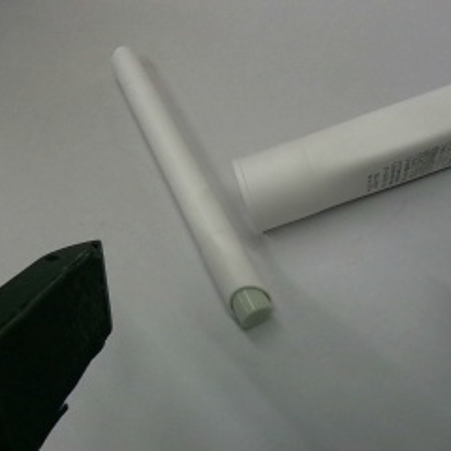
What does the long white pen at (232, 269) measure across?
about 1.2cm

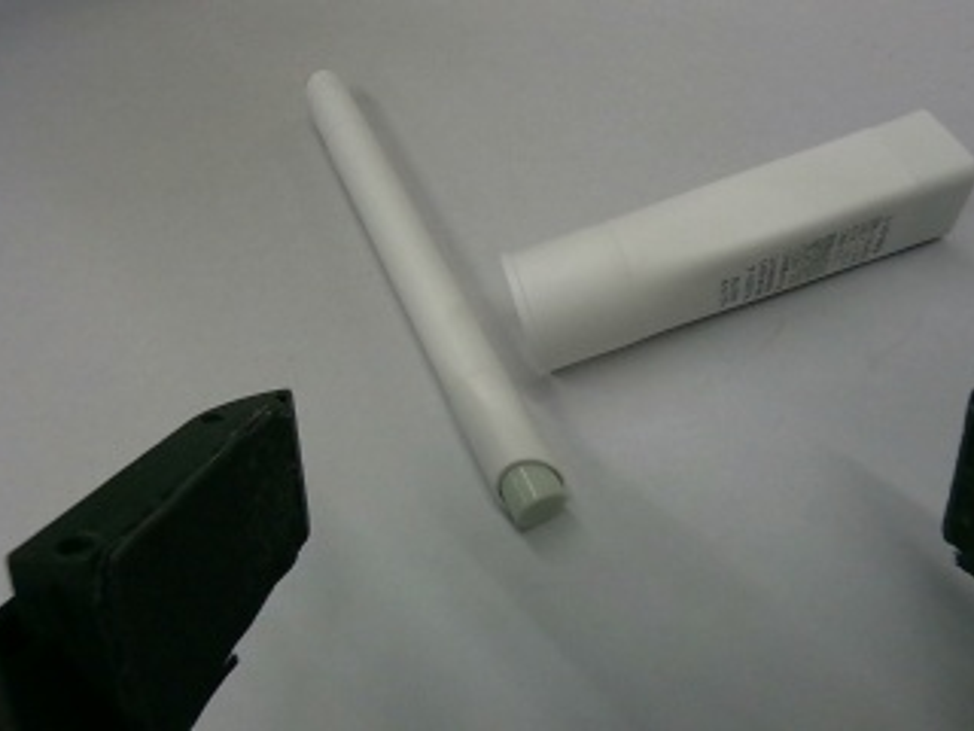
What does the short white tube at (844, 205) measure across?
about 2.4cm

